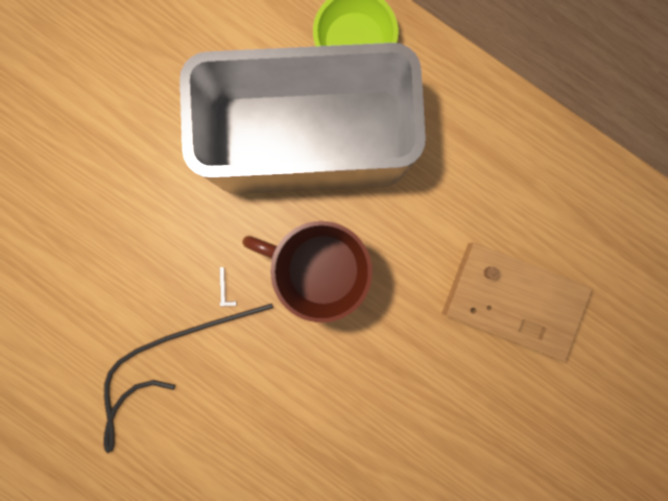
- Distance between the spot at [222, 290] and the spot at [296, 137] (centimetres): 14.4
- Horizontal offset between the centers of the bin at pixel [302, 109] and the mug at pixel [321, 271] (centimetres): 11.2
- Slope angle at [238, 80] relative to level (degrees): 90
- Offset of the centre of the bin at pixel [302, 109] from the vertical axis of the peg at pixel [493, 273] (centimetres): 18.8
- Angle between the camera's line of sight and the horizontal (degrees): 88
